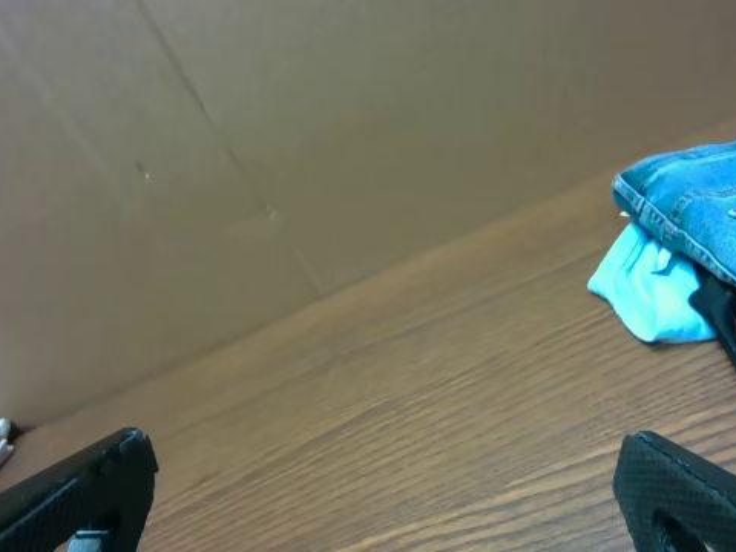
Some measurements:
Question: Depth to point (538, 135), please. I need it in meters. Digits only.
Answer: 0.575

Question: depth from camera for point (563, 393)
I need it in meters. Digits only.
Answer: 0.330

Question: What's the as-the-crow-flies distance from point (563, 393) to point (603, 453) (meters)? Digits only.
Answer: 0.056

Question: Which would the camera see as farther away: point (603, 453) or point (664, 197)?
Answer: point (664, 197)

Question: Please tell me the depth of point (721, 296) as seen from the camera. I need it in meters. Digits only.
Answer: 0.307

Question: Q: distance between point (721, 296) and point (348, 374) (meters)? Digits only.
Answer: 0.306

